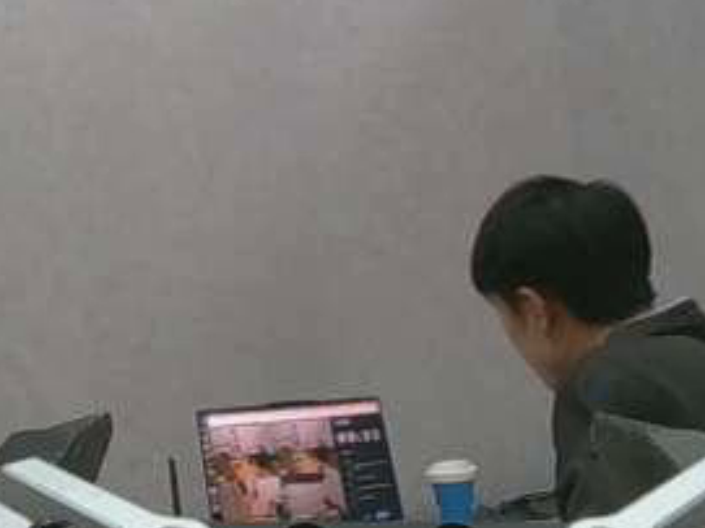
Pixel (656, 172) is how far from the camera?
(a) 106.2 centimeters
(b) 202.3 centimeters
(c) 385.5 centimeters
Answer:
(b)
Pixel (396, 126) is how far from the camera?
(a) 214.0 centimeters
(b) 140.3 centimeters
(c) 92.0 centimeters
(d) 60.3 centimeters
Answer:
(a)
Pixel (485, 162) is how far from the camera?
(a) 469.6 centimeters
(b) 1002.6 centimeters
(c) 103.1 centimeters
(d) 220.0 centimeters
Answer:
(d)
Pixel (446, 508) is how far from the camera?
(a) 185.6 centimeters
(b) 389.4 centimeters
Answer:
(a)
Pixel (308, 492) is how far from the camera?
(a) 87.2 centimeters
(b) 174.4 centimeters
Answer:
(b)
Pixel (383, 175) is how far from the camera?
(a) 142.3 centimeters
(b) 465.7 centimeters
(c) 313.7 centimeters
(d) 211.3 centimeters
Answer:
(d)
